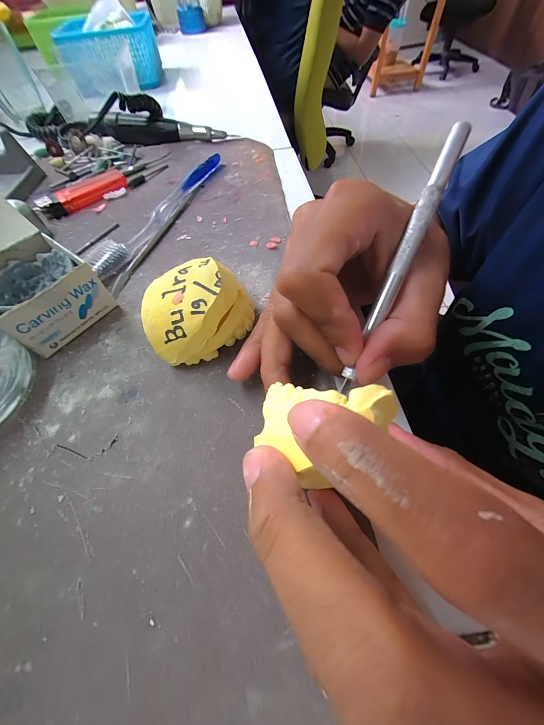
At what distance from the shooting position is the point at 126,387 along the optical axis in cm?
15.5

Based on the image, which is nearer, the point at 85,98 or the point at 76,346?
the point at 76,346

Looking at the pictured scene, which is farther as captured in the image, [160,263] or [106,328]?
[160,263]

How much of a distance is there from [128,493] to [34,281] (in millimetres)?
154

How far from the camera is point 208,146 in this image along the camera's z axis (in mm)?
311

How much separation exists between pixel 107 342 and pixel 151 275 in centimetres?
6.3

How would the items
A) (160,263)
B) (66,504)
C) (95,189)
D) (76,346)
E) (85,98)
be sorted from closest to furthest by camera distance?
(66,504) → (76,346) → (160,263) → (95,189) → (85,98)

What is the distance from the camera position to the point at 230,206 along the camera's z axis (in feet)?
0.802

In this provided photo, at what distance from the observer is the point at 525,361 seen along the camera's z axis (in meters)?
0.221

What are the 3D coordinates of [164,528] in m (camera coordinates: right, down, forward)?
(-0.046, 0.071, 0.118)

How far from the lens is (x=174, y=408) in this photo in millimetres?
147

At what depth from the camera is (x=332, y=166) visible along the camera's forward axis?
69.81 inches

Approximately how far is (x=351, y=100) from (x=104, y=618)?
7.189 ft

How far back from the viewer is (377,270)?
0.126 metres

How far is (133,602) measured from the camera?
106 mm

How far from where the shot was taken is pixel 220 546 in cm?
11.4

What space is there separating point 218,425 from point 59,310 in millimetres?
113

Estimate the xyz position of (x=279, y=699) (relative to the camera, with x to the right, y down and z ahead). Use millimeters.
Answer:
(2, 110, 90)

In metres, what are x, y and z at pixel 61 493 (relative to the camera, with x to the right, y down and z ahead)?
(-0.096, 0.060, 0.127)

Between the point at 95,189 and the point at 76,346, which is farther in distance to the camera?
the point at 95,189

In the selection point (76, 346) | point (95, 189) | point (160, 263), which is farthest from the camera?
point (95, 189)

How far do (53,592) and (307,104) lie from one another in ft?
4.486

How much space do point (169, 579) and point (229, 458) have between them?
50 mm
